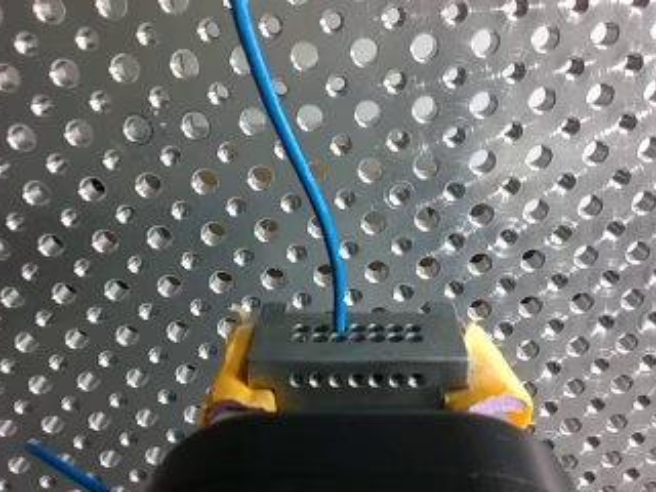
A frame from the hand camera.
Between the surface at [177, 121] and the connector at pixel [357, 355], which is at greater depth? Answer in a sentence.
Between the connector at pixel [357, 355] and the surface at [177, 121], the one that lies farther from the camera is the surface at [177, 121].
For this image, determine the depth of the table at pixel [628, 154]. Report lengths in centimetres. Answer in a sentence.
The camera is separated from the table at pixel [628, 154] by 22.2 cm.
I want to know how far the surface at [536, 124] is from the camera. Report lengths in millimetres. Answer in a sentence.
The estimated depth of the surface at [536, 124] from the camera is 217 mm.
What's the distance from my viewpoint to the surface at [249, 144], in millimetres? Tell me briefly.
The depth of the surface at [249, 144] is 220 mm.
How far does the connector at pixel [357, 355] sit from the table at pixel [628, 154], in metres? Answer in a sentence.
The vector from the table at pixel [628, 154] to the connector at pixel [357, 355] has a length of 0.157 m.
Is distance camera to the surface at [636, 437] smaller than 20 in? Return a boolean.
True
